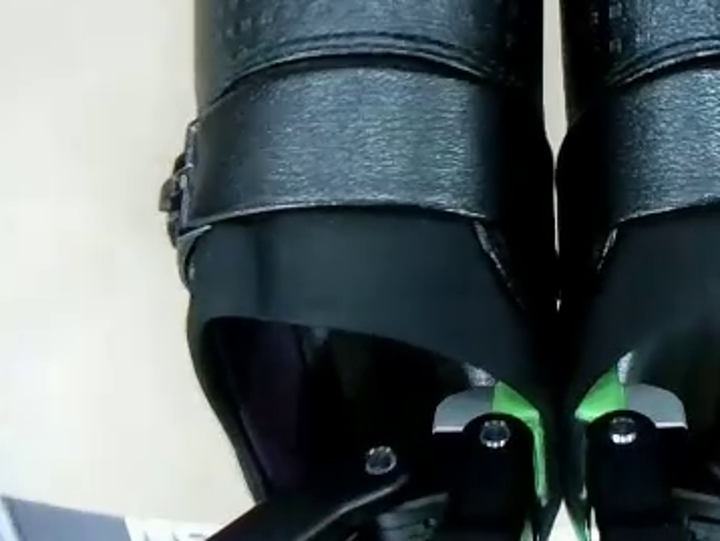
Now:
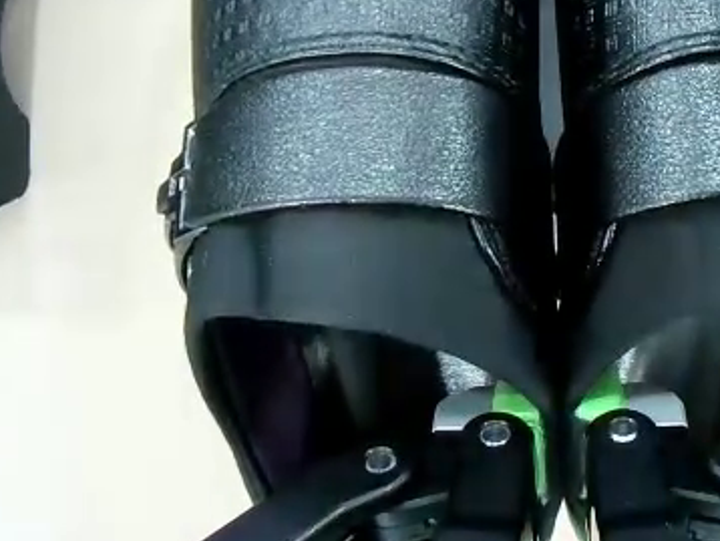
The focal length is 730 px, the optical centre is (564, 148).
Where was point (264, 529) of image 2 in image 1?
on the gripper
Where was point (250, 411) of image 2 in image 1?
on the gripper
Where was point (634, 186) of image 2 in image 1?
moved
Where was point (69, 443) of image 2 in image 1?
hidden
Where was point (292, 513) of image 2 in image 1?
on the gripper
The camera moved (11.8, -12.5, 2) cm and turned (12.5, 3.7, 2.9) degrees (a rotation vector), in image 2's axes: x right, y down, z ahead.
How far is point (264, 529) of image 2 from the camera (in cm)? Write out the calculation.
In image 1: it moves with the camera, so can't triangulate
Estimated depth: about 8.7 cm
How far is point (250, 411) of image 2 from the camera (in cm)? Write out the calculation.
In image 1: it moves with the camera, so can't triangulate
Estimated depth: about 11.6 cm
